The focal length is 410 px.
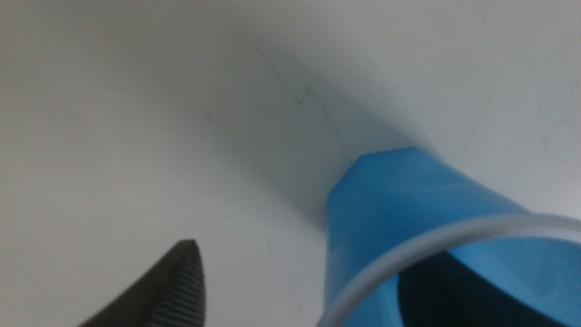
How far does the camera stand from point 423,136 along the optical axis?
144 millimetres

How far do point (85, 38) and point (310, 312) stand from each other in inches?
5.07

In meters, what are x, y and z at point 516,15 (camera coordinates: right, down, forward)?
(0.071, -0.048, 0.132)

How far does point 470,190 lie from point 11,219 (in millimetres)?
168

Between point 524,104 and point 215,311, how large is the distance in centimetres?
13.8

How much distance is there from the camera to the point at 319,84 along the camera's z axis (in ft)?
0.454

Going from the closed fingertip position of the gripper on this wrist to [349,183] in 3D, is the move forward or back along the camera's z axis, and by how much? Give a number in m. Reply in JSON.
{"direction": "forward", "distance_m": 0.027}

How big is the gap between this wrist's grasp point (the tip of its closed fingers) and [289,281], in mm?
47

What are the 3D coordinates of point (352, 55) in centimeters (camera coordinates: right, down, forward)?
(1.9, -3.6, 13.6)

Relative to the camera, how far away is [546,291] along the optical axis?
16.0cm

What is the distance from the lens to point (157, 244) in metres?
0.156

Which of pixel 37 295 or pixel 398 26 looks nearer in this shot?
pixel 398 26

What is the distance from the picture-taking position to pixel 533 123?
0.144 metres

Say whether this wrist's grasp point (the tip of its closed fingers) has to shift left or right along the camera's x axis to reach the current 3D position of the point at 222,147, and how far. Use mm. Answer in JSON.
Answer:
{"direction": "left", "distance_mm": 29}

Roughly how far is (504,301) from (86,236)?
14.0 cm

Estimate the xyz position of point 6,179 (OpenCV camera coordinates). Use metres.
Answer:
(-0.103, 0.005, 0.147)

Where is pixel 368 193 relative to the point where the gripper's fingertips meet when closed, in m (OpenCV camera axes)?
(0.021, -0.019, 0.021)

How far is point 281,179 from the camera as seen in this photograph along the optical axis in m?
0.149

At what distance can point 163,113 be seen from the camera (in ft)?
0.461

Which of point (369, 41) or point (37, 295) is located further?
point (37, 295)

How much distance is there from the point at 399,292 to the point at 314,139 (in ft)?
0.189

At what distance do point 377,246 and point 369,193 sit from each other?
0.019 meters

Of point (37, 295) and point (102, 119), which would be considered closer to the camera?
point (102, 119)

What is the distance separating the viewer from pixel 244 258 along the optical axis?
0.159 metres

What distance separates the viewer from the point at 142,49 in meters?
0.134
